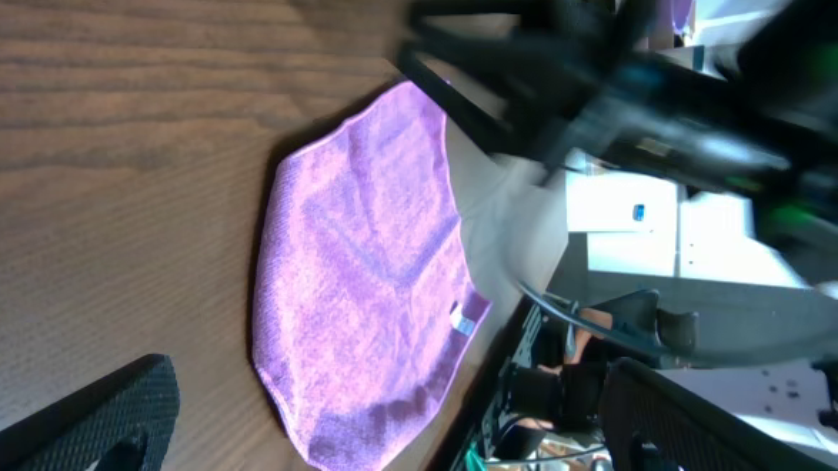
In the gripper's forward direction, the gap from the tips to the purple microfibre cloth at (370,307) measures 24 centimeters.
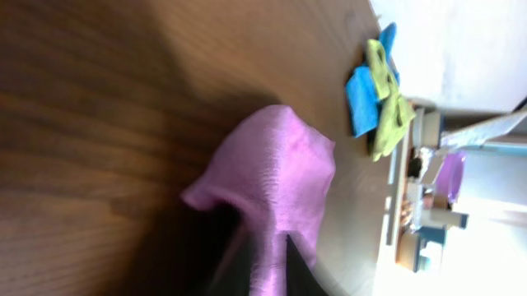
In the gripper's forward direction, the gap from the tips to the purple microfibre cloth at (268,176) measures 7 centimeters.
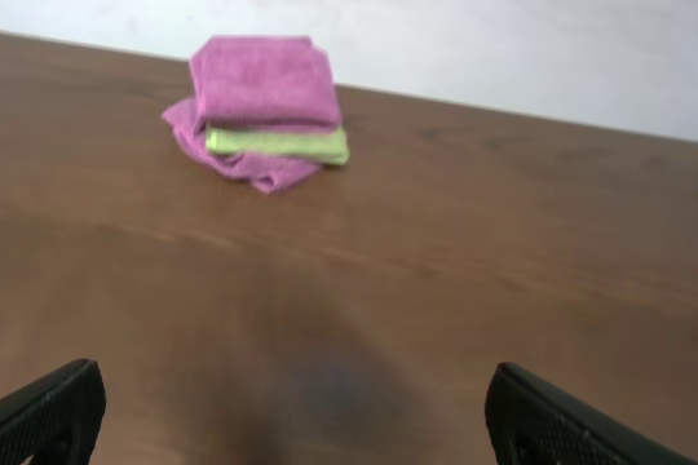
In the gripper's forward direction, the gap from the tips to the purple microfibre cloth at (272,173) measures 34 centimeters.
